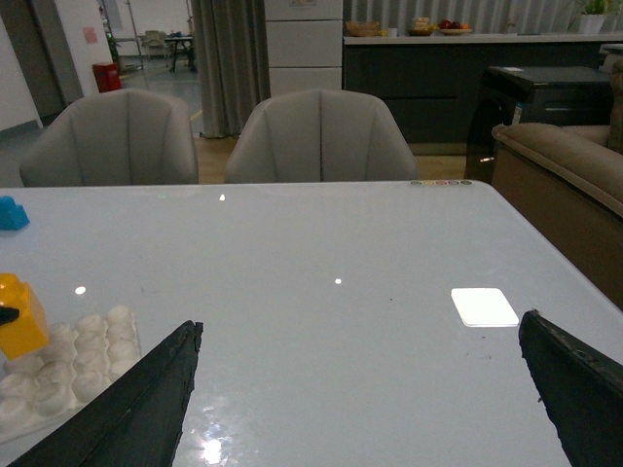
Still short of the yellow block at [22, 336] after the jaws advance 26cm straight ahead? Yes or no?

No

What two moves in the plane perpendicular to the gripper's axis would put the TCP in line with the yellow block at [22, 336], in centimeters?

Shift 26.5cm left and 17.6cm down.

